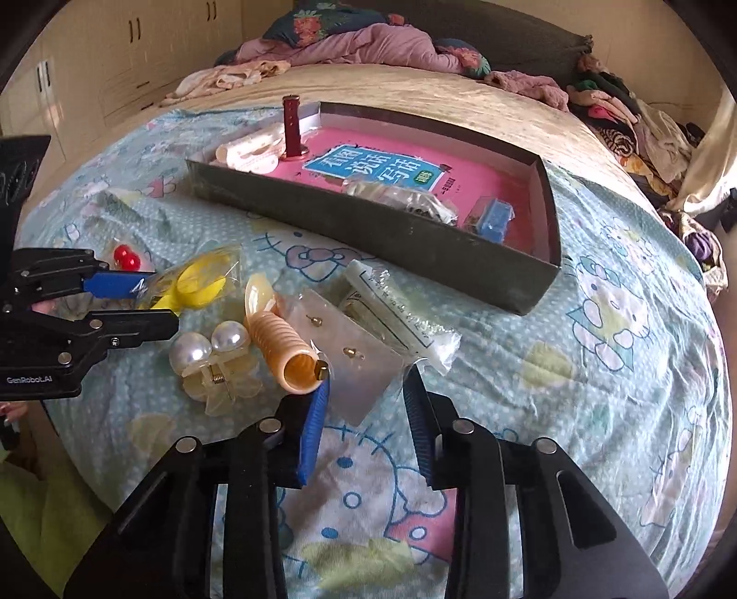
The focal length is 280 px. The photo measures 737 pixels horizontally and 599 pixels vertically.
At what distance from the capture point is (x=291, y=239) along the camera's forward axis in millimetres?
178

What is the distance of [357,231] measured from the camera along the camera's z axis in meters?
0.166

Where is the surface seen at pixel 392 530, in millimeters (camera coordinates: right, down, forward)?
(11, 94, 89)

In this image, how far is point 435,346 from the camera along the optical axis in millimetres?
127

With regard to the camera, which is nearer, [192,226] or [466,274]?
[466,274]

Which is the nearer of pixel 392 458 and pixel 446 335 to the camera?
pixel 392 458

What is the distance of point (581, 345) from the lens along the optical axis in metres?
0.135

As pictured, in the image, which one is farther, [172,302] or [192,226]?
[192,226]

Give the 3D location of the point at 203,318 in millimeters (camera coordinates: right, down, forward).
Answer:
(-91, 9, 141)

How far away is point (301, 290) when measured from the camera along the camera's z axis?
0.521 ft

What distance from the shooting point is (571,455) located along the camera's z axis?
9.8 cm

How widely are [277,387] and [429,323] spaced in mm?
80

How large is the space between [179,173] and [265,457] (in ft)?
1.099

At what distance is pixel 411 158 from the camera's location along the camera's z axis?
10.53 inches

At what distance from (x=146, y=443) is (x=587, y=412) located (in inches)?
9.27

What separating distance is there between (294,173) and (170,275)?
15.3 cm

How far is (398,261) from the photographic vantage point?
17.0cm
